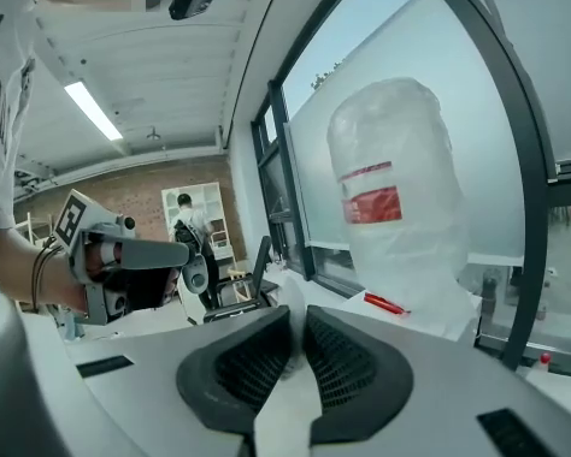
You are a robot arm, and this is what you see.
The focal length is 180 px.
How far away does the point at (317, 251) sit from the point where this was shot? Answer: 1.857 m.
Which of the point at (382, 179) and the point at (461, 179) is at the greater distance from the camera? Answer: The point at (461, 179), I'd say.
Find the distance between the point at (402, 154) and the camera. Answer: I'd say 0.241 m.
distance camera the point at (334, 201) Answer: 1.329 m, roughly.
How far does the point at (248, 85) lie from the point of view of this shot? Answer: It's about 1.730 m away.
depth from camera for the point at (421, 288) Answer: Around 0.257 m.
